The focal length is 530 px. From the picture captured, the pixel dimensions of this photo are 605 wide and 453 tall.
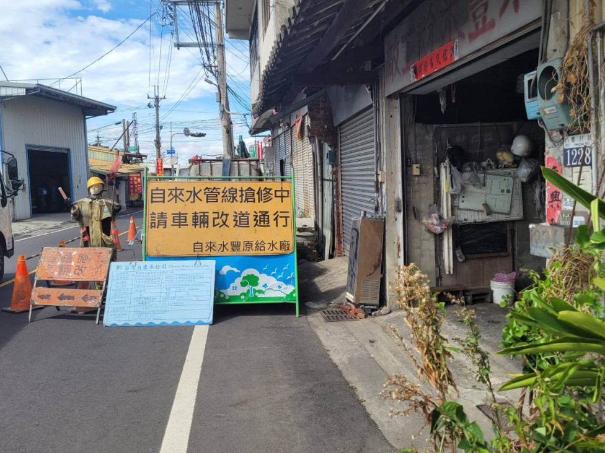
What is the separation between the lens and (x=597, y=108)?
10.2ft

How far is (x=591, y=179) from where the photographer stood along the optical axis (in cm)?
324

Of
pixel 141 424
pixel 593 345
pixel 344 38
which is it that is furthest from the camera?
pixel 344 38

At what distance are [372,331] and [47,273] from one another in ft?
14.3

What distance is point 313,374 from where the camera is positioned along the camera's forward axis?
5.01 metres

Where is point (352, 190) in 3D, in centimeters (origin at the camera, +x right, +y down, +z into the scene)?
(92, -67, 975)

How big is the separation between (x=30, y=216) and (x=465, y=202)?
24.3 meters

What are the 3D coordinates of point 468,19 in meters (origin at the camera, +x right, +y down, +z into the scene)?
(1.51, -1.88, 4.74)

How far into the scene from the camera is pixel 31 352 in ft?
18.5

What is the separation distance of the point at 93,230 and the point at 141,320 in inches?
76.8

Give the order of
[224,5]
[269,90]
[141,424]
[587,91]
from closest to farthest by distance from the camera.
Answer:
[587,91] < [141,424] < [269,90] < [224,5]

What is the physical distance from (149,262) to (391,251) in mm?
3273

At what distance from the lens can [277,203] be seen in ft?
24.1

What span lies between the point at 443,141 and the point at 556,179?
16.4 ft

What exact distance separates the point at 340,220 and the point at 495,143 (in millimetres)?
4368

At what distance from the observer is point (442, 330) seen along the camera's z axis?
20.2ft

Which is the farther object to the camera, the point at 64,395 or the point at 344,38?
the point at 344,38

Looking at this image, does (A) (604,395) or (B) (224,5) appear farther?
(B) (224,5)

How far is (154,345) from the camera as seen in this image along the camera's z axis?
5860 mm

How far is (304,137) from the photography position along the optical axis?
43.8ft

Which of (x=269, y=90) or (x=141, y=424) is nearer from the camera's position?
(x=141, y=424)

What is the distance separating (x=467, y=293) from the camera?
726 cm

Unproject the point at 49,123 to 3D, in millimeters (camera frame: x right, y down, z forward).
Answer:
(-13369, -5465, 27536)
